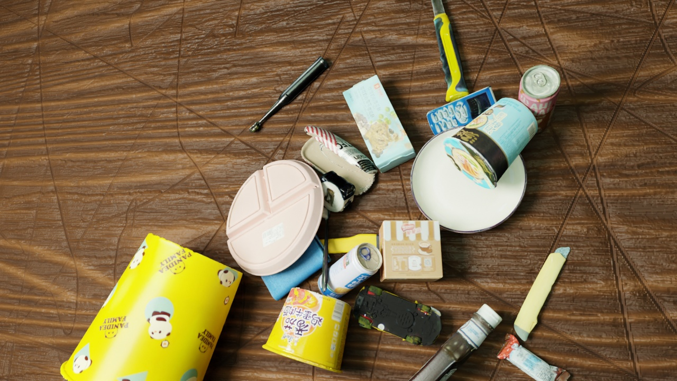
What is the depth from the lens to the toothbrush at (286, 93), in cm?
100.2
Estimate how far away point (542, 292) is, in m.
0.76
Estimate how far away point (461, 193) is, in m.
0.82
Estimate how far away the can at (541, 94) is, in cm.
78.8
